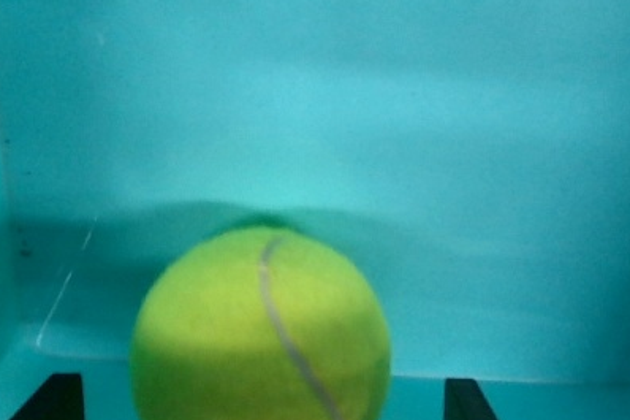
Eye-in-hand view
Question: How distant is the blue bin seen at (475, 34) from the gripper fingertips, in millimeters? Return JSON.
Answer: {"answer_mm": 110}

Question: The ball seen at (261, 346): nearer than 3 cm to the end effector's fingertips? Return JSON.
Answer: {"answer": true}

